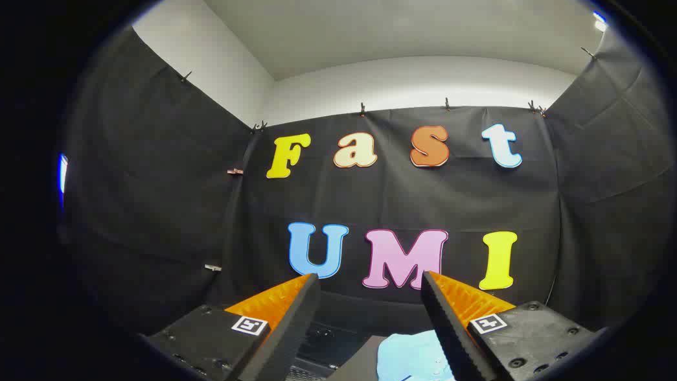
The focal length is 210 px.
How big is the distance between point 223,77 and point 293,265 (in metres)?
2.11

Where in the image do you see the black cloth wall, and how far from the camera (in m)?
(393, 202), 0.925 m

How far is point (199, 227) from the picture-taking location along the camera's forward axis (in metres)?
1.01

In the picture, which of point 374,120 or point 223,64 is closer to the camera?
point 374,120

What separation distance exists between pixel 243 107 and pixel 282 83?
782mm

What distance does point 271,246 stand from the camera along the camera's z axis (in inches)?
41.58

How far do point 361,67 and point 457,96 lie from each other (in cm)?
116.2

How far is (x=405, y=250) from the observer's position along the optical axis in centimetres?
81.9

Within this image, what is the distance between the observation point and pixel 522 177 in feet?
2.37

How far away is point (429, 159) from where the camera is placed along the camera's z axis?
37.06 inches

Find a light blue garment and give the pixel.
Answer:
(414, 367)

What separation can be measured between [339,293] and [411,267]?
0.34 meters

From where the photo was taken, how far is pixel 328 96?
192.9cm

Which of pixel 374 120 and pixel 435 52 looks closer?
pixel 374 120

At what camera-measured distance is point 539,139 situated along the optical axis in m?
0.73

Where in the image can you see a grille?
(305, 380)

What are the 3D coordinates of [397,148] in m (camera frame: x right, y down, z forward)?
(0.296, -0.249, 1.031)

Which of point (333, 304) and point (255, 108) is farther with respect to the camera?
point (255, 108)

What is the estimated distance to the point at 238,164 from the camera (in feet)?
4.53

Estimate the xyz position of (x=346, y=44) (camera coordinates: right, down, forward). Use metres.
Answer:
(0.002, -1.826, 1.798)
